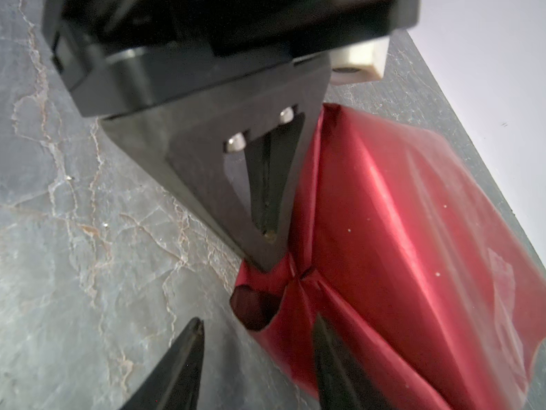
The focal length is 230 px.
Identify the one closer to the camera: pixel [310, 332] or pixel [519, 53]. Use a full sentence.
Comparing pixel [310, 332] with pixel [519, 53], the nearer to the camera is pixel [310, 332].

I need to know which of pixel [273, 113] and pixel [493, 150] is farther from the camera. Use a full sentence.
Seen from the camera, of pixel [273, 113] and pixel [493, 150] the further one is pixel [493, 150].

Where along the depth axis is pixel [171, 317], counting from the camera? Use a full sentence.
Pixel [171, 317] sits 12.9 cm from the camera.

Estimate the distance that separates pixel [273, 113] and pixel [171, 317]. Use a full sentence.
The distance of pixel [273, 113] from pixel [171, 317] is about 11.9 cm.

